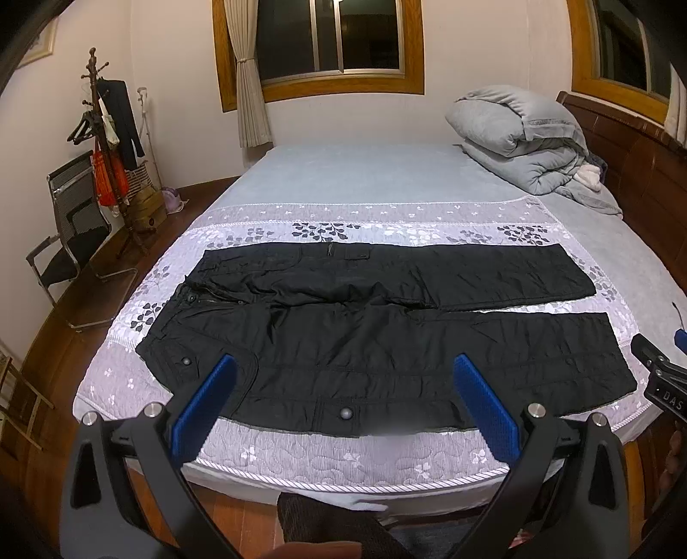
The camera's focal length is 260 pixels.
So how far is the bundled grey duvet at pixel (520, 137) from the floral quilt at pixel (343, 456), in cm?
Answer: 125
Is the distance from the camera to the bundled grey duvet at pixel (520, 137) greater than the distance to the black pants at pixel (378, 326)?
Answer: Yes.
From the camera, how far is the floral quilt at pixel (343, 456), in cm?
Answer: 28
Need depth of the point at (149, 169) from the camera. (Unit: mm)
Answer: 1814
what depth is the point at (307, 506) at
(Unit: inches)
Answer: 11
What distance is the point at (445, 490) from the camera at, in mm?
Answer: 249
